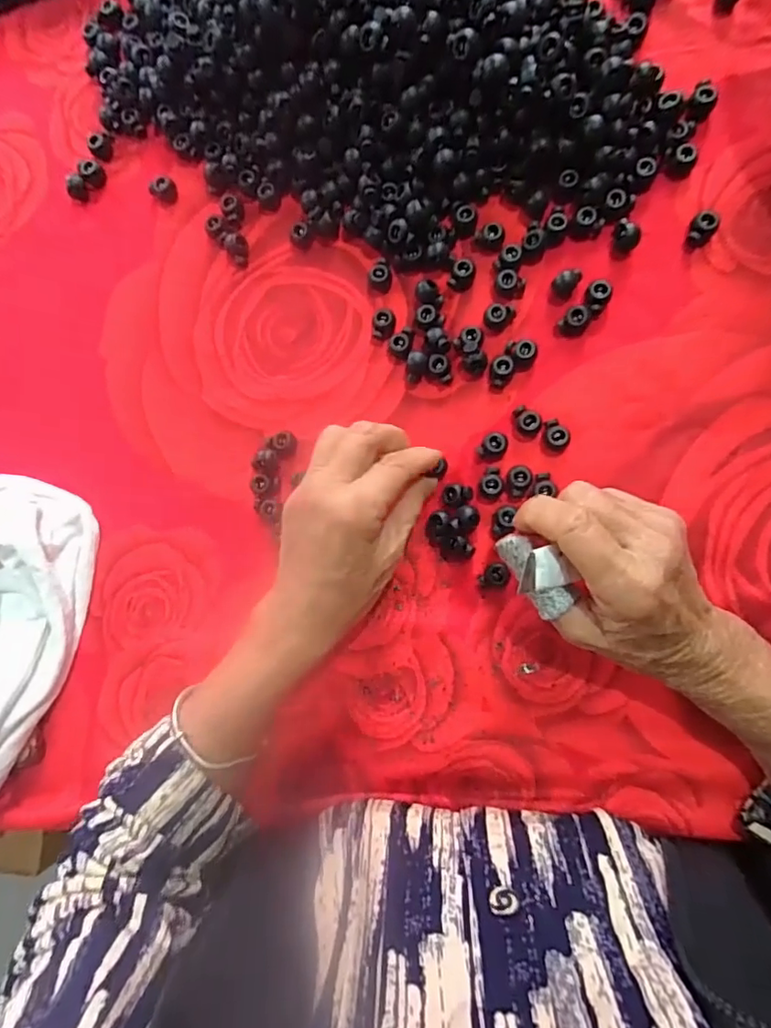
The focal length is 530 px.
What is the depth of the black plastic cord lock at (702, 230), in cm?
32.2
